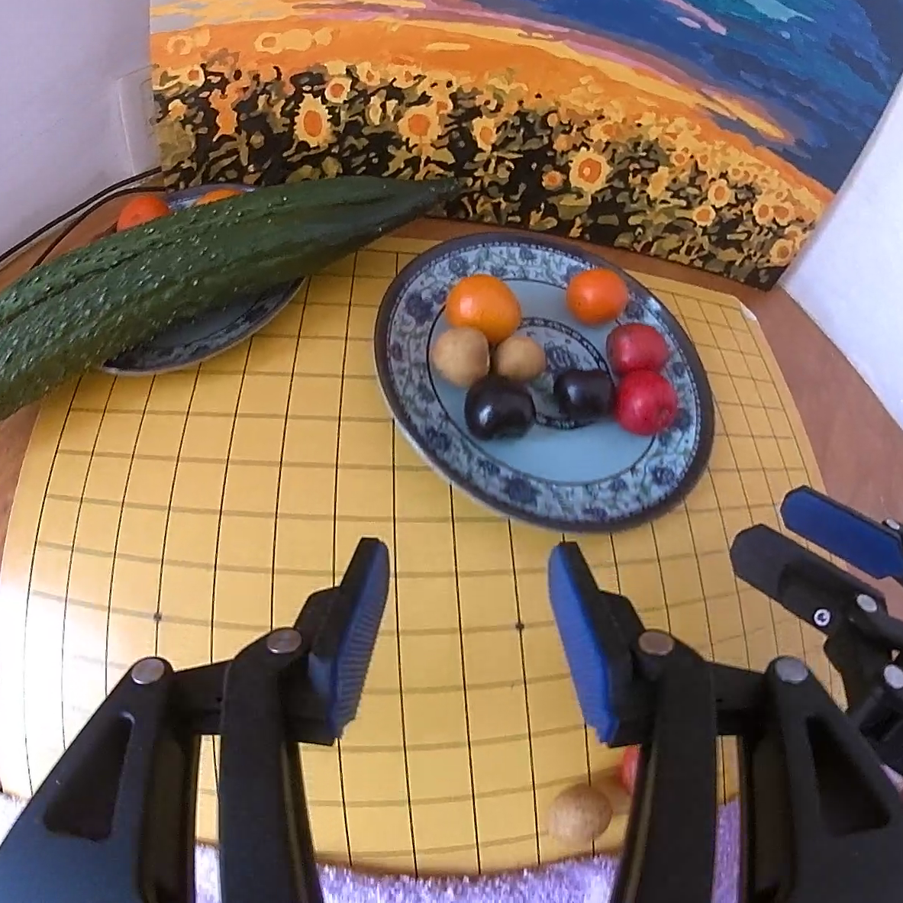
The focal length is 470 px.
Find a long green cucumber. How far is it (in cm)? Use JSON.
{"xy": [117, 308], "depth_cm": 14.7}
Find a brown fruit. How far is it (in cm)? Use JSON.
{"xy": [461, 349], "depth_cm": 19.3}
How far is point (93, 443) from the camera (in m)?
0.164
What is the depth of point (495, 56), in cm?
19.4
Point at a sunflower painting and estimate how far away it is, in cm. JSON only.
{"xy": [677, 84], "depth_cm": 20.3}
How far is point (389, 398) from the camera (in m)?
0.183
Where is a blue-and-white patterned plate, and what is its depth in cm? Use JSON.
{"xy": [567, 477], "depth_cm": 20.1}
